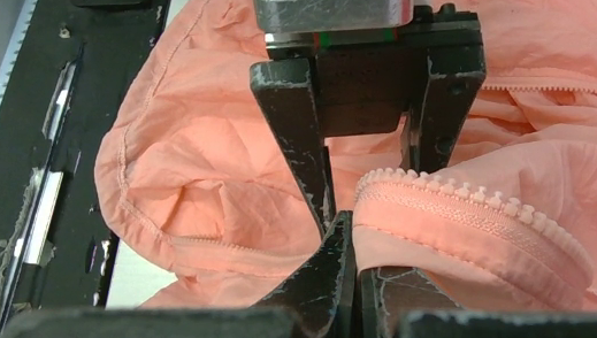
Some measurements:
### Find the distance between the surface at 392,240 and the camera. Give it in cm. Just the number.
10.7

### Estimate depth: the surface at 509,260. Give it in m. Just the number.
0.099

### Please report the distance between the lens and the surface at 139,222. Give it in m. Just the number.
0.366

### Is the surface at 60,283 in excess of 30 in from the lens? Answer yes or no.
No.

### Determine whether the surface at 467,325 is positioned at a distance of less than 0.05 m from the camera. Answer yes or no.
Yes.

